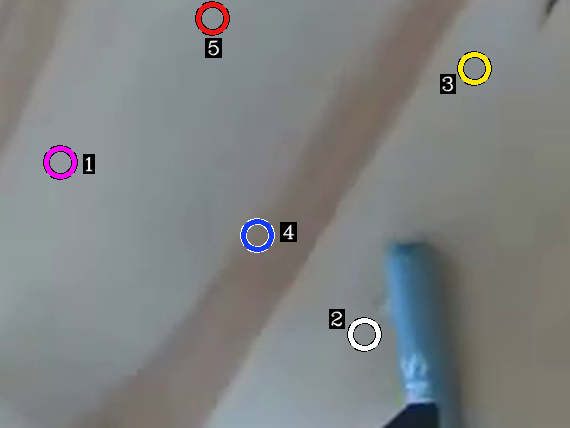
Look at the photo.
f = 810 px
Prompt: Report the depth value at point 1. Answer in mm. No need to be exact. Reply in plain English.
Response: Along the camera's viewing axis, point 1 is 161 mm out.

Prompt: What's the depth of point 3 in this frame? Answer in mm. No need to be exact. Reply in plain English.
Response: The distance from the camera to point 3 comes out to 136 mm.

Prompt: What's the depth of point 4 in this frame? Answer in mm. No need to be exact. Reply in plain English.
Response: The distance from the camera to point 4 is 149 mm.

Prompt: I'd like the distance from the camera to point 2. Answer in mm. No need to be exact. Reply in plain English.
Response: The image puts point 2 at a depth of 144 mm.

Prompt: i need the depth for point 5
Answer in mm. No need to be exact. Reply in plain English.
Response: The depth at point 5 is 151 mm.

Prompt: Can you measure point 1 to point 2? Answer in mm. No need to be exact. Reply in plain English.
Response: Point 2 lies at a distance from point 1 of about 64 mm.

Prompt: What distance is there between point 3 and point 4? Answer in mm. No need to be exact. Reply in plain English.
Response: Point 3 and point 4 are 48 mm apart.

